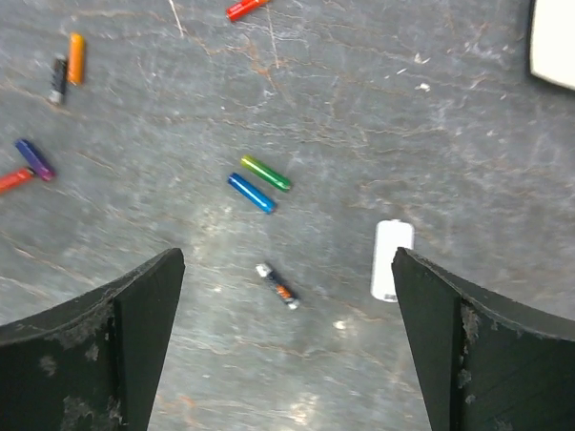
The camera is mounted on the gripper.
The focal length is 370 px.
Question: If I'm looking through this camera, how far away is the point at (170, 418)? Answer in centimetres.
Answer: The camera is separated from the point at (170, 418) by 28.6 cm.

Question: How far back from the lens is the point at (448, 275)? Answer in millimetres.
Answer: From the lens, the point at (448, 275) is about 114 mm away.

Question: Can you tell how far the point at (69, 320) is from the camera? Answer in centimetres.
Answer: In this image, the depth of the point at (69, 320) is roughly 8.1 cm.

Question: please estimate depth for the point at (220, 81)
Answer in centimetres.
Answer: From where the picture was taken, the point at (220, 81) is about 31.4 cm away.

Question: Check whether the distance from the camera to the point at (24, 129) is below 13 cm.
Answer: No.

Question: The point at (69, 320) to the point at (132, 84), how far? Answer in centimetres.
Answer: The straight-line distance between the point at (69, 320) and the point at (132, 84) is 28.7 cm.

